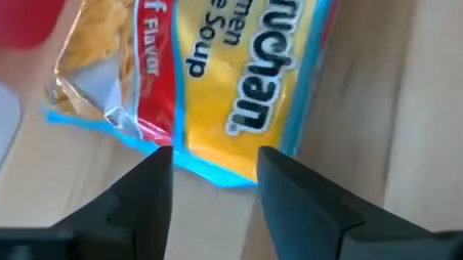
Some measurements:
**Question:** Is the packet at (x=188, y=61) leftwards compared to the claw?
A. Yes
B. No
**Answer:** A

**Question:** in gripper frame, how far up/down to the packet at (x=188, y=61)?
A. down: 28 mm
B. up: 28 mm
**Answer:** B

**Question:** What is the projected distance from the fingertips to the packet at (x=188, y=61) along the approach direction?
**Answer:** 26 mm.

